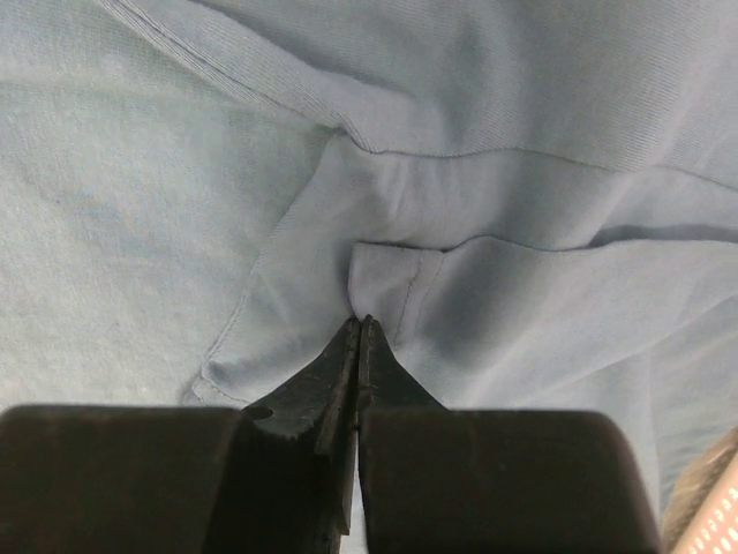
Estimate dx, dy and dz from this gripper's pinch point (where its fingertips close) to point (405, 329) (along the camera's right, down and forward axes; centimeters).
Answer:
(1.4, 0.0, 0.1)

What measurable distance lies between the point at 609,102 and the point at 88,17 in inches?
4.69

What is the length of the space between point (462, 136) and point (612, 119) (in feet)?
0.124

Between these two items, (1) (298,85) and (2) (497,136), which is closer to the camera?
(1) (298,85)

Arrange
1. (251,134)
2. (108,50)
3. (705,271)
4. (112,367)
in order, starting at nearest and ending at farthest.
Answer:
(108,50), (251,134), (112,367), (705,271)

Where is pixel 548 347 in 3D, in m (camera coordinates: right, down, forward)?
(0.062, 0.027, 0.164)

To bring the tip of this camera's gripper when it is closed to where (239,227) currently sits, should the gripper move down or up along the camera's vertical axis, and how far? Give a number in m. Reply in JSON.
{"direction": "up", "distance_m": 0.031}

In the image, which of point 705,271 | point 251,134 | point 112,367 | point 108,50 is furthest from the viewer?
point 705,271

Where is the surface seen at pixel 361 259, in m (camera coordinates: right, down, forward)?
(-0.005, -0.004, 0.130)

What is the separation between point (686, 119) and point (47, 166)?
177 millimetres

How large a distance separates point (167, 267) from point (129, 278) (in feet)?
0.035

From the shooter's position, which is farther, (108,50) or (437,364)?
(437,364)

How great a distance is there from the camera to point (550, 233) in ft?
0.427

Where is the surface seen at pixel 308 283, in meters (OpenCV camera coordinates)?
(-0.021, 0.003, 0.134)

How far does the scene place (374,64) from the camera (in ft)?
0.362

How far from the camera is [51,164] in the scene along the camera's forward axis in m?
0.106

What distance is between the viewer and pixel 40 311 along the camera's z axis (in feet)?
0.403

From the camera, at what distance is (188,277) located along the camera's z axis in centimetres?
12.9

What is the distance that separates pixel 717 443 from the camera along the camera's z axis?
0.271 m

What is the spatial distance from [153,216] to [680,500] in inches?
14.32

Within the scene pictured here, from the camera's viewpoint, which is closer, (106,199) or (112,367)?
(106,199)

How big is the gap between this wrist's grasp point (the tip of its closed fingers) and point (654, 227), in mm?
107

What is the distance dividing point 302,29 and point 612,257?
112 mm

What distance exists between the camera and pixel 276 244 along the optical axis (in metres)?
0.126

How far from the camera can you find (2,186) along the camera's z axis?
106 millimetres

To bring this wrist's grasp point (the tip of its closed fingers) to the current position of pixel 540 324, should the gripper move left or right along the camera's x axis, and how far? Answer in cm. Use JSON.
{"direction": "right", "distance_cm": 5.9}

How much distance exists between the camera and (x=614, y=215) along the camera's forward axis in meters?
0.147
